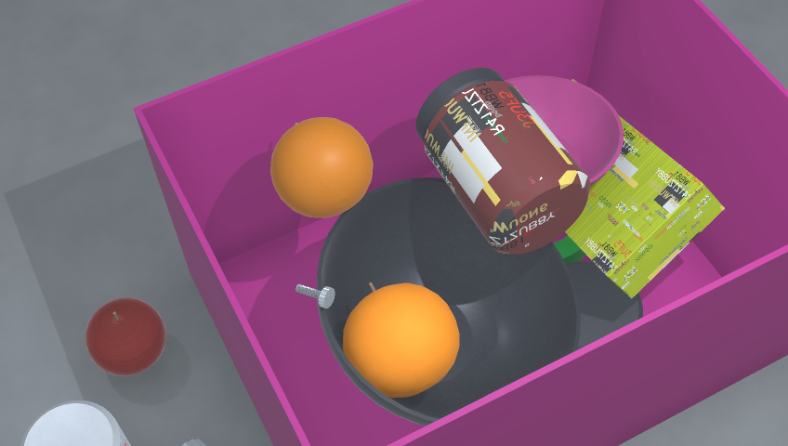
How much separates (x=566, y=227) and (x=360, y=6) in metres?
0.440

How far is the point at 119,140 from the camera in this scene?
977 millimetres

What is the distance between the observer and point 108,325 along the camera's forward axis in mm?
805

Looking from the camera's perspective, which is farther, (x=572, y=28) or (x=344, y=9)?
(x=344, y=9)

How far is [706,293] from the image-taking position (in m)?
0.628

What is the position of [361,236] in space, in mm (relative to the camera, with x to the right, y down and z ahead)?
(-24, 10, 784)

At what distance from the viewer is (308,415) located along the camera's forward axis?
81.9 cm

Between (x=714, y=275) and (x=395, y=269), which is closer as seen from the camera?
(x=395, y=269)

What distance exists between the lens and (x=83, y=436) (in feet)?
2.251

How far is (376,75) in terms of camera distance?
80.6 cm

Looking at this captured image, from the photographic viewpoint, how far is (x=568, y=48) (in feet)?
2.968

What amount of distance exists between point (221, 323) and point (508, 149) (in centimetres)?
25.8

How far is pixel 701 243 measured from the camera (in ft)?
2.929

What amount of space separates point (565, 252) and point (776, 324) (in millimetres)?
182

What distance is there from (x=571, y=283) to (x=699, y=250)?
0.185 metres

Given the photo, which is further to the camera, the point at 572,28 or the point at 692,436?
the point at 572,28

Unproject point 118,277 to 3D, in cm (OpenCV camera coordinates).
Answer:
(-23.6, 4.7, 89.5)

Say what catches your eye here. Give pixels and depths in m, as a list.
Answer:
- bowl [459,265]: 0.821 m
- jar [501,161]: 0.684 m
